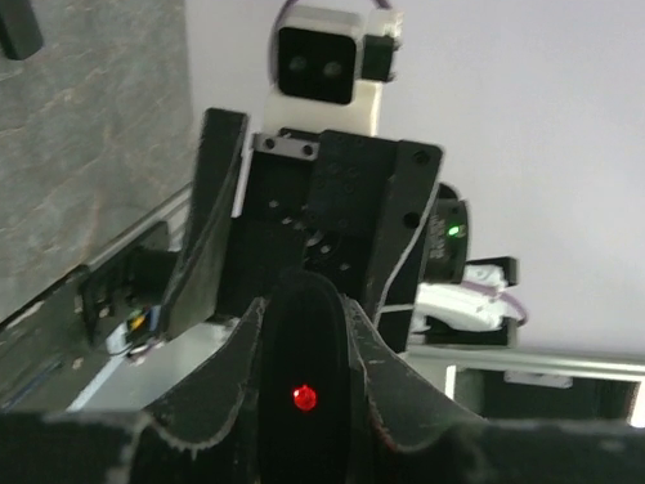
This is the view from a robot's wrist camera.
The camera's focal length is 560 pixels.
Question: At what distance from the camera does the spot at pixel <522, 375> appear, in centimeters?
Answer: Roughly 102.0 centimeters.

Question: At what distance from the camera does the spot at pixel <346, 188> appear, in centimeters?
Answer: Roughly 27.4 centimeters.

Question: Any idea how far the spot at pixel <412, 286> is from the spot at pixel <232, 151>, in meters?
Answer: Roughly 0.105 meters.

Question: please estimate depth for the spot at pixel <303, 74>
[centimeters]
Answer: Roughly 27.9 centimeters.

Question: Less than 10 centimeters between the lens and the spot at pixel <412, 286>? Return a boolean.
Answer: False

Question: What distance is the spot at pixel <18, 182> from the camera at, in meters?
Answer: Roughly 0.426 meters.

